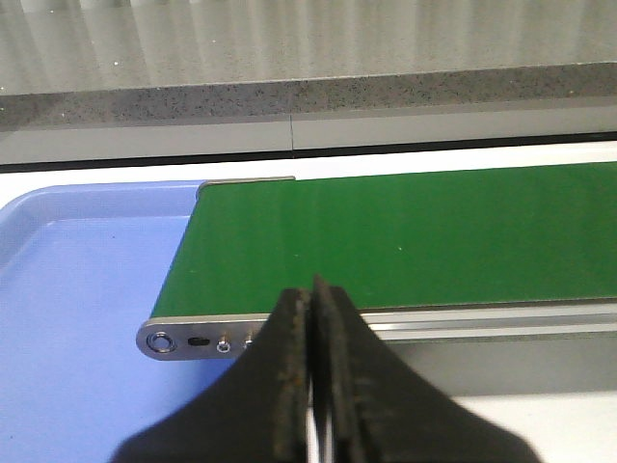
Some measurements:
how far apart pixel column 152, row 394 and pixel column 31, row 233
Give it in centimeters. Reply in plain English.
Around 23.7 centimetres, point to point.

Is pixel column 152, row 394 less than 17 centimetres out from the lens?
no

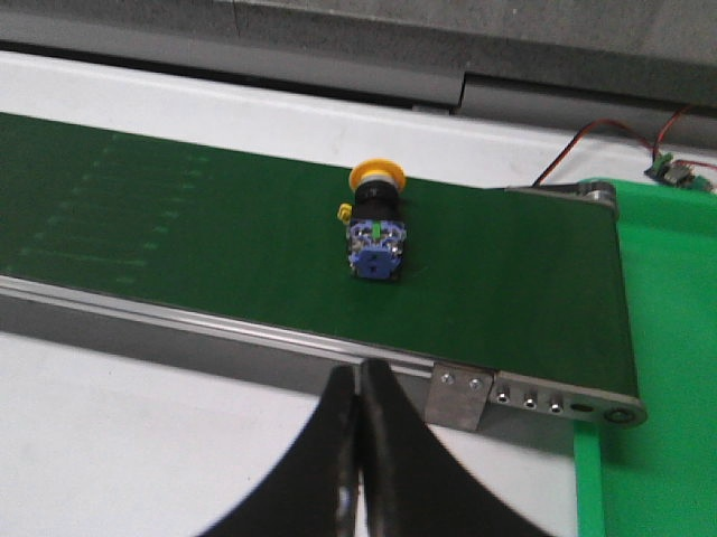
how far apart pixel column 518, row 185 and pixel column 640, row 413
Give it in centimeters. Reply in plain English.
Around 24.1 centimetres, point to point.

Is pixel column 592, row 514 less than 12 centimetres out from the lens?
no

